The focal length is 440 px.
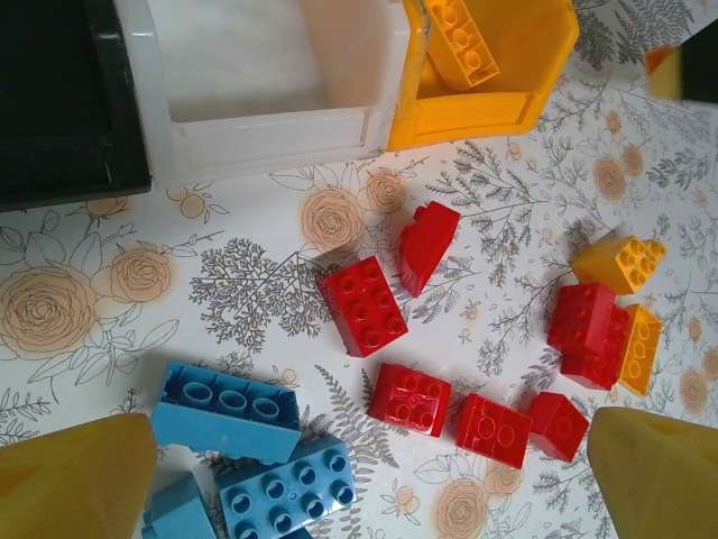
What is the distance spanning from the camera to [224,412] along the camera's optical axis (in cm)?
19.4

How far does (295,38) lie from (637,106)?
0.331 m

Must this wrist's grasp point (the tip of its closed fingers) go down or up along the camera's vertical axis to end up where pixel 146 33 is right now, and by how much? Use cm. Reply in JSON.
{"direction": "up", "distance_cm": 11.7}

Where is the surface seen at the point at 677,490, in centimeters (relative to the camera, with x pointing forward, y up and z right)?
(6.8, -3.5, 5.0)

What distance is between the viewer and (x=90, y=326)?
0.653 ft

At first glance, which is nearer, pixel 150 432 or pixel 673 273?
pixel 150 432

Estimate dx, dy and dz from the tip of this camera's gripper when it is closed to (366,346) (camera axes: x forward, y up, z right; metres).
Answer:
(0.142, -0.007, 0.000)

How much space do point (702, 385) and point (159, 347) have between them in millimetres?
447

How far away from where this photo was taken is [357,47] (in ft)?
0.736

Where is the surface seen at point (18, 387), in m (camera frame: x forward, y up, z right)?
(0.185, -0.050, -0.147)

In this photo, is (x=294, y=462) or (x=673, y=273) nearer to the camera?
(x=294, y=462)

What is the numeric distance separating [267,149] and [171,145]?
0.045 meters

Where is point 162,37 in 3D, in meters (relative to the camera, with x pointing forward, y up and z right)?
(0.227, 0.122, -0.105)

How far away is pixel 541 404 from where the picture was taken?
29.1 cm

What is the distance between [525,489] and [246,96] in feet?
0.997

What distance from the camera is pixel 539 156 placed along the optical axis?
339 millimetres

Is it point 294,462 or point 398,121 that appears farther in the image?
point 398,121

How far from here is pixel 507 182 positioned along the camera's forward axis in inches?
12.63

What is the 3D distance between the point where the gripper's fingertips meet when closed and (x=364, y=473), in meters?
0.171

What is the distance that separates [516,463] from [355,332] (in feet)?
0.430

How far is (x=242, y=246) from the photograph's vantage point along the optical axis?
9.19 inches

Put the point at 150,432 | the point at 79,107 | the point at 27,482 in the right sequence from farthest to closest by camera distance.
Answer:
the point at 79,107 > the point at 150,432 > the point at 27,482

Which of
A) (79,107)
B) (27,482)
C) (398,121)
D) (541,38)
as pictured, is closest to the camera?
(27,482)

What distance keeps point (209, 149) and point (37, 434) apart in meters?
0.143

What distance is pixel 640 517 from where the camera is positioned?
7.7 cm

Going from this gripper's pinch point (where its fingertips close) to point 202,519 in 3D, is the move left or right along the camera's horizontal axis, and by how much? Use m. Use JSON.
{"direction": "left", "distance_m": 0.068}

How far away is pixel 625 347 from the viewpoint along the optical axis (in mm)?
317
